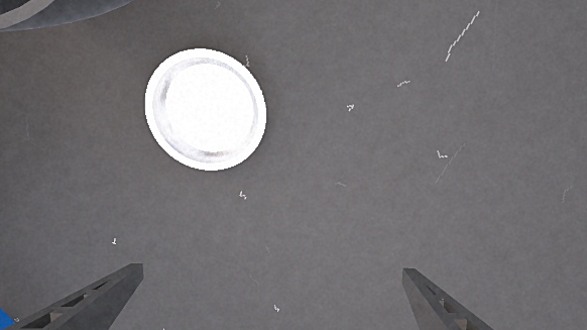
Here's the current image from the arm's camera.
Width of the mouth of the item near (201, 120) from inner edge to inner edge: 4.4 centimeters
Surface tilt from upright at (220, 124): 90°
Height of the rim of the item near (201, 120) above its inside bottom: 0.6 centimeters
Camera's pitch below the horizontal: 71°
